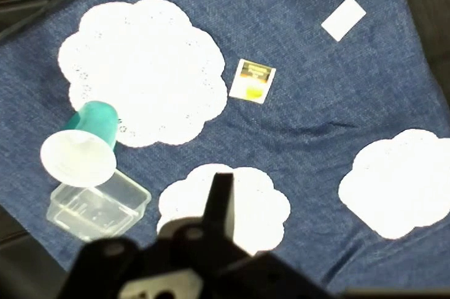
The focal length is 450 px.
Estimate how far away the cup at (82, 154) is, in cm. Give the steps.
Real span ~ 11.9 cm
Edge pixels: (56, 178), (117, 123)
Apparent span = sqrt((117 - 56)**2 + (178 - 123)**2) = 82 px
Distance = focal length * real span / apparent span = 450 * 11.9 / 82 = 65.3 cm
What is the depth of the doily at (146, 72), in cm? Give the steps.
Real span ~ 24.0 cm
Edge pixels: (79, 23), (210, 119)
Apparent span = sqrt((210 - 79)**2 + (119 - 23)**2) = 162 px
Distance = focal length * real span / apparent span = 450 * 24.0 / 162 = 66.7 cm
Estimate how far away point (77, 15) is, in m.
0.633
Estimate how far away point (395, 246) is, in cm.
95.1
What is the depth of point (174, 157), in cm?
77.9
